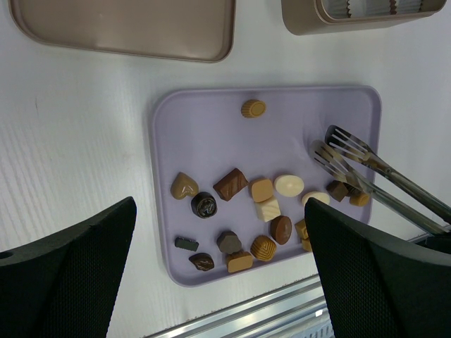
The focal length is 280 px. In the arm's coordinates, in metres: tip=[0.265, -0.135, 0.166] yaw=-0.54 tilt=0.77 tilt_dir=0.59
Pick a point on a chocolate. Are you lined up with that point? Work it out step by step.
Chocolate: at (230, 183)
Going straight down, the gripper lands at: (165, 161)
Offset right in the image ≈ 0.066 m
Offset up in the image ≈ -0.026 m
Image right, in the arm's axes = (cos(yaw), sin(yaw)) = (cos(-0.54), sin(-0.54)) = (0.858, -0.514)
Image up, in the arm's axes = (-sin(yaw), cos(yaw)) = (0.514, 0.858)
Move = offset right × image right + offset up × image up = 0.066 × (0.858, -0.514) + (-0.026) × (0.514, 0.858) = (0.043, -0.056) m
New position = tip + move = (0.265, -0.135) + (0.043, -0.056) = (0.308, -0.191) m
Length of the move = √(0.043² + (-0.056)²) = 0.071 m
Lined up (within 0.02 m)? 0.071 ≥ 0.02, so no
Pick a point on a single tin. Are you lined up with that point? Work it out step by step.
Single tin: at (303, 21)
Going straight down, the gripper lands at: (165, 161)
Offset right in the image ≈ 0.139 m
Offset up in the image ≈ 0.142 m
Image right, in the arm's axes = (cos(yaw), sin(yaw)) = (cos(-0.54), sin(-0.54)) = (0.858, -0.514)
Image up, in the arm's axes = (-sin(yaw), cos(yaw)) = (0.514, 0.858)
Move = offset right × image right + offset up × image up = 0.139 × (0.858, -0.514) + 0.142 × (0.514, 0.858) = (0.192, 0.050) m
New position = tip + move = (0.265, -0.135) + (0.192, 0.050) = (0.457, -0.085) m
Length of the move = √(0.192² + 0.050²) = 0.198 m
Lined up (within 0.02 m)? 0.198 ≥ 0.02, so no
